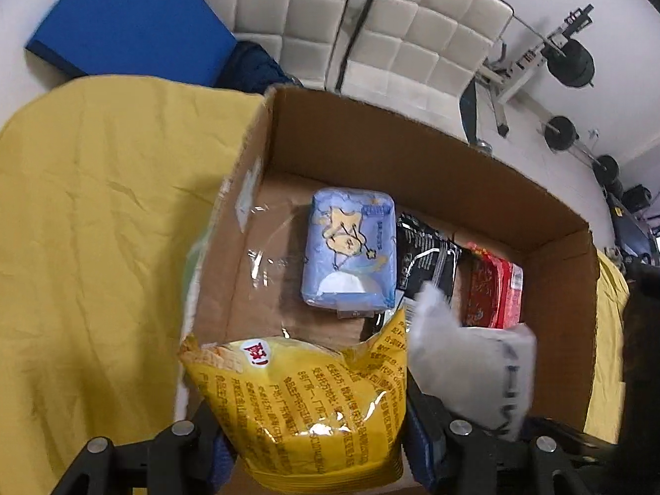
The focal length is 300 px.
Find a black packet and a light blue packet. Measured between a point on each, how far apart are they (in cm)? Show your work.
Black packet: pixel (425, 260), depth ~ 26.3 cm
Light blue packet: pixel (349, 257), depth ~ 23.4 cm
Difference in the image plane ~ 7.3 cm
Depth difference = 26.3 - 23.4 = 2.9 cm
Total distance = sqrt(difference in the image plane**2 + depth difference**2) = sqrt(7.3**2 + 2.9**2) = 7.9 cm
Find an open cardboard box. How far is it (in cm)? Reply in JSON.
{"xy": [416, 150], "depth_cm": 20.9}
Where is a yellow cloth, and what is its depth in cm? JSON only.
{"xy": [69, 249], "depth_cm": 20.9}
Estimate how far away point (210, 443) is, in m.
0.07
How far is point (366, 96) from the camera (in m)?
0.72
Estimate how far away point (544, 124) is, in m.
1.60
